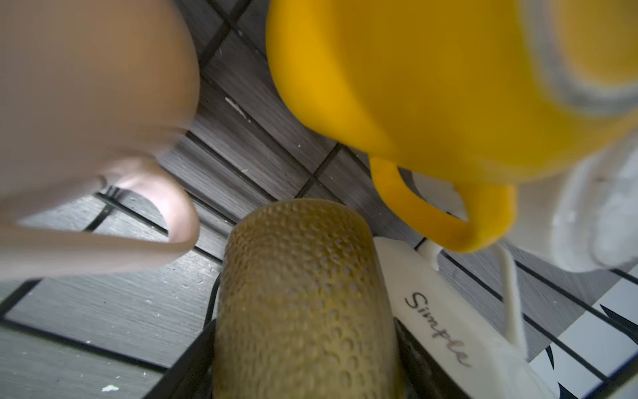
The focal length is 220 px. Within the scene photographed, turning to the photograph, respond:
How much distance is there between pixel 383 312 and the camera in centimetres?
7.1

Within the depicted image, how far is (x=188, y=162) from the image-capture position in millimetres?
136

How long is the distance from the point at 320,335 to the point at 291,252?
24 mm

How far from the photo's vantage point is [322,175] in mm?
158

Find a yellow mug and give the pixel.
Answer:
[414, 86]

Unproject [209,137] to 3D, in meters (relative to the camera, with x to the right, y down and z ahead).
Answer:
(-0.057, -0.036, 0.133)

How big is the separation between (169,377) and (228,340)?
0.02m

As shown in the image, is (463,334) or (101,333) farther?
(101,333)

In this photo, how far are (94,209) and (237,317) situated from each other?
5.02 inches

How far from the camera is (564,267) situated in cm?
9.2

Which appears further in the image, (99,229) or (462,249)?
(99,229)

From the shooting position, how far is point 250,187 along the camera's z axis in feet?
0.49

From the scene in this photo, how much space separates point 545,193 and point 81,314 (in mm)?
264

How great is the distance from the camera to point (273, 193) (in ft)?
0.51

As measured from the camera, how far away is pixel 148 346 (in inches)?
6.97

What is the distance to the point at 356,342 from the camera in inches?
2.46

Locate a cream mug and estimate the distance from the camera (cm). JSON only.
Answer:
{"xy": [431, 304], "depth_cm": 11.1}

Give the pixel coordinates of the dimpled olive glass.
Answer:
(303,294)

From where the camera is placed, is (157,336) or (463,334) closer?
(463,334)

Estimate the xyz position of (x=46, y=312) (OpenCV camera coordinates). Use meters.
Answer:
(-0.172, 0.069, 0.148)
